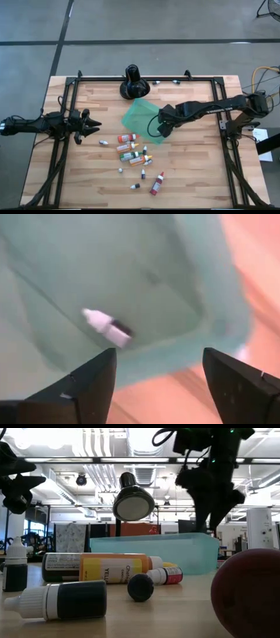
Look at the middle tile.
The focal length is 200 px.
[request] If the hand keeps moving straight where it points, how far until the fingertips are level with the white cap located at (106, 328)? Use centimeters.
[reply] The remaining forward travel before the fingers are even with the white cap located at (106, 328) is 9.0 cm.
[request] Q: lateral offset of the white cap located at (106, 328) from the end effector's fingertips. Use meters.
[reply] The left/right displacement of the white cap located at (106, 328) relative to the tool tip is 0.049 m left.
